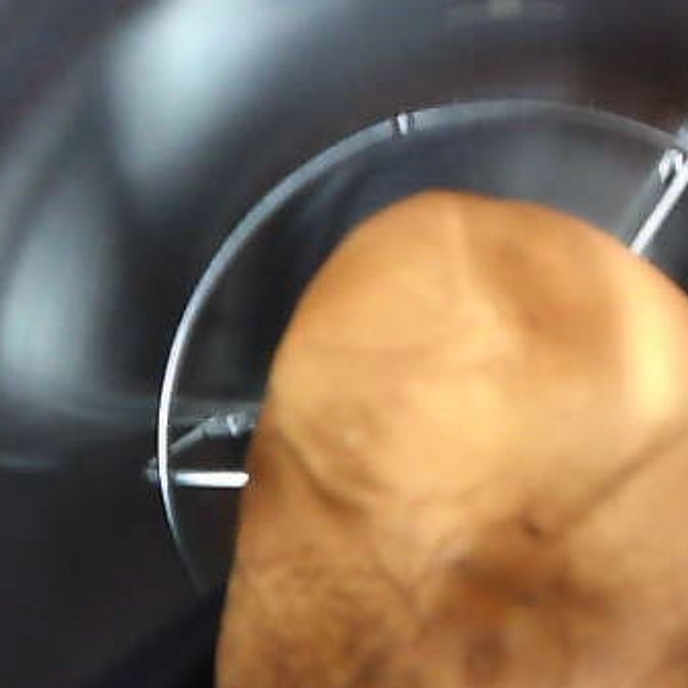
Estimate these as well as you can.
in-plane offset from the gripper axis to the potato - 4 mm right, 27 mm up
